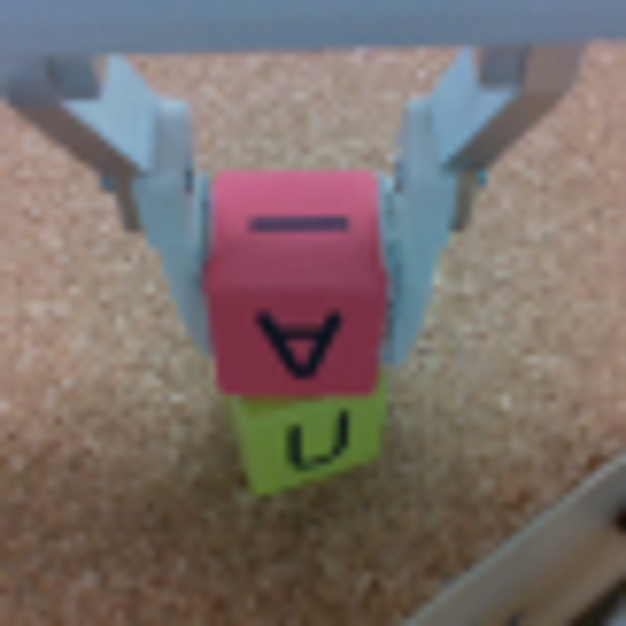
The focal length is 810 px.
Camera-to-yellow-green block range?

0.193 m

depth of the spot at pixel [444, 421]

0.217 m

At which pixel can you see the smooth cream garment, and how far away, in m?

Smooth cream garment not visible

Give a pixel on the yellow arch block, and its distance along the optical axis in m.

No yellow arch block in this image

Calculate the distance from the spot at pixel [591, 81] to the spot at pixel [351, 251].

0.207 m

